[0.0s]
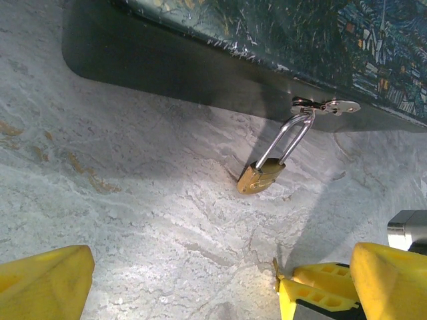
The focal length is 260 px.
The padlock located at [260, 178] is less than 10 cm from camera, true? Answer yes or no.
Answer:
No.
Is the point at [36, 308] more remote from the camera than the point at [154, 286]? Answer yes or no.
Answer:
No.
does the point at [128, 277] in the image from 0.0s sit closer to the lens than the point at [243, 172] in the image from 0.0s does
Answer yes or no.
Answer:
Yes.
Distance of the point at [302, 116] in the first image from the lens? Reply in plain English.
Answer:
I'd say 14.7 cm.
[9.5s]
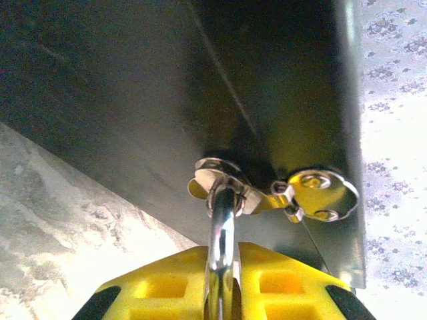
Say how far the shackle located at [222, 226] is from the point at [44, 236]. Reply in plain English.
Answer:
It comes to 6.7 cm.
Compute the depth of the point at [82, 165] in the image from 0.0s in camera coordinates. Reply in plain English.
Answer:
The camera is 13.7 cm from the point at [82, 165] in the image from 0.0s.
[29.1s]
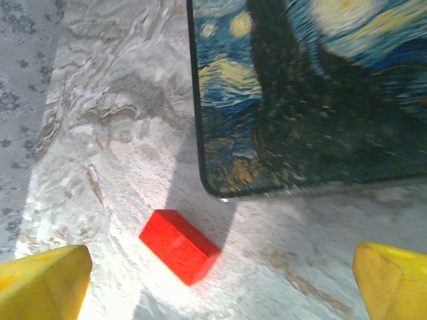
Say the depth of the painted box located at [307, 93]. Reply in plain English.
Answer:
It's 13.0 cm away.
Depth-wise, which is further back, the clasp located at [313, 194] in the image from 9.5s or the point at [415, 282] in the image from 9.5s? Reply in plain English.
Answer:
Looks like the point at [415, 282] in the image from 9.5s.
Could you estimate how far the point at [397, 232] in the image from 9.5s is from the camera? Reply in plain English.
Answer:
The camera is 65.1 cm from the point at [397, 232] in the image from 9.5s.
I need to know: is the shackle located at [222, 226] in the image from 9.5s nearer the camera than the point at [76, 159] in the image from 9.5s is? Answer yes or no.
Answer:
Yes.
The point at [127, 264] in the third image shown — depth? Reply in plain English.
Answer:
It's 25.3 cm away.
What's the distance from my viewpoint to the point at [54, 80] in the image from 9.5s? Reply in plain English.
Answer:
About 6.1 cm from the camera.
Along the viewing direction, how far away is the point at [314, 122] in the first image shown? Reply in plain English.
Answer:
Around 20.3 cm.
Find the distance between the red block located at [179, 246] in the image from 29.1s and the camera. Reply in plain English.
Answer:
About 20.2 cm.
